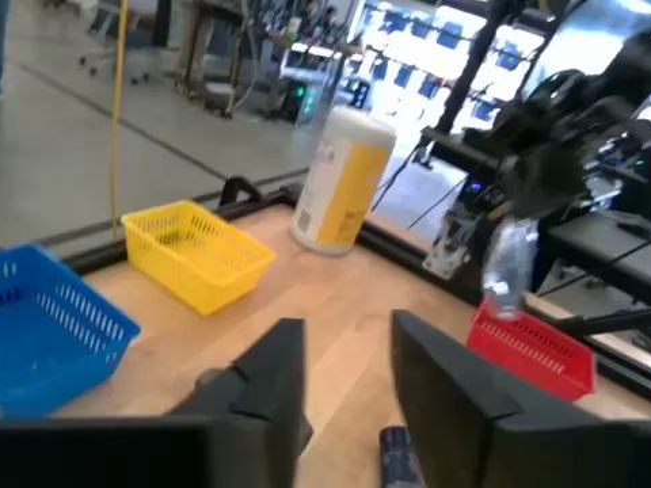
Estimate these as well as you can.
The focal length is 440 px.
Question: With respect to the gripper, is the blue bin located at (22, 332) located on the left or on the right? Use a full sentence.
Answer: With respect to the fingers, the blue bin is located on the left.

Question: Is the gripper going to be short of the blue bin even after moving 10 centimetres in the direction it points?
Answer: yes

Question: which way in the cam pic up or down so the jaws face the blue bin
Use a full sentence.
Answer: To be aimed dead at the blue bin, I should move in my camera view down.

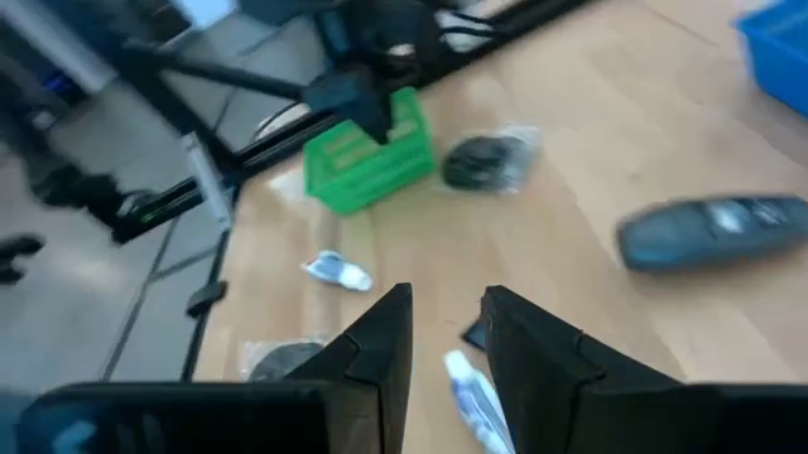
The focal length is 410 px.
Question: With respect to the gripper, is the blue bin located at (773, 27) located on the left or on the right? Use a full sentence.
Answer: With respect to the fingers, the blue bin is located on the right.

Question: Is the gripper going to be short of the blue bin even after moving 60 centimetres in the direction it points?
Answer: no

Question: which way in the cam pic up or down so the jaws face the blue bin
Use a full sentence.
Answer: To be aimed dead at the blue bin, I should move in my camera view up.

